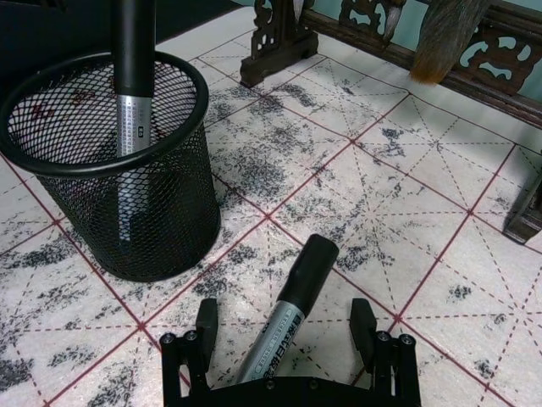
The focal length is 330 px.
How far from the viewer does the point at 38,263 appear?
0.654 feet

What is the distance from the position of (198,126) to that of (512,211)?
0.732ft

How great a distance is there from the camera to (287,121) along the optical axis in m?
0.288

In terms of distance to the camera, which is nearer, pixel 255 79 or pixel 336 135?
pixel 336 135

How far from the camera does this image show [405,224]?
0.735 ft

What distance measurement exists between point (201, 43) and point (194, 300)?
29.6 cm

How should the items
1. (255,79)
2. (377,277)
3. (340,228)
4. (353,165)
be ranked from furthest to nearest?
(255,79) > (353,165) > (340,228) > (377,277)

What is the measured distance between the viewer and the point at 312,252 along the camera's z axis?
191mm

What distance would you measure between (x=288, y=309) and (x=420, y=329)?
75 millimetres

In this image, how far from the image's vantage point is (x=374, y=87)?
32.3cm

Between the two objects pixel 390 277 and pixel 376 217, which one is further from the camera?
pixel 376 217

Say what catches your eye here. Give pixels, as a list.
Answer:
- water-based marker [293, 292]
- black mesh pen holder [111, 161]

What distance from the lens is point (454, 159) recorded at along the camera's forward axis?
263 millimetres

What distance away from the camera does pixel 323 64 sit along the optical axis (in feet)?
1.136

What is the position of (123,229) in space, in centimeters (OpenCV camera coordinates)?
(-6.7, 1.2, 15.4)

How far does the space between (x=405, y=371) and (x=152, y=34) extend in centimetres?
17.8

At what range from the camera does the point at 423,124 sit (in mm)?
290

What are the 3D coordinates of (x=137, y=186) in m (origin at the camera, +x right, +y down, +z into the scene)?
(-0.054, -0.007, 0.136)
